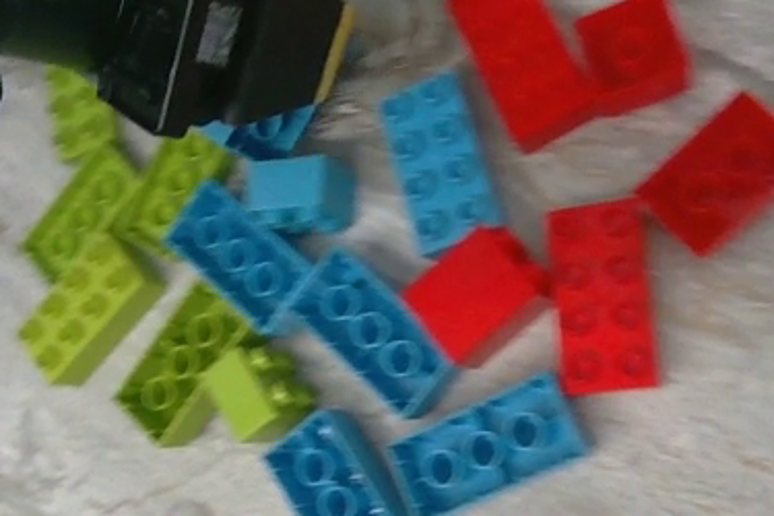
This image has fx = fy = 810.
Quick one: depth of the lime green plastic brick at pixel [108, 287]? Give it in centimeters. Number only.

33.6

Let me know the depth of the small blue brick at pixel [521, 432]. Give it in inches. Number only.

10.9

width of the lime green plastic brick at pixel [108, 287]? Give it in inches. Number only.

1.4

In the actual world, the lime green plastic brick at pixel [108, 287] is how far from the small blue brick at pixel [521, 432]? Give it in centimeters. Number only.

18.4

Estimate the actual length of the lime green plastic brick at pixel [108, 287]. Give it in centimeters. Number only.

6.4

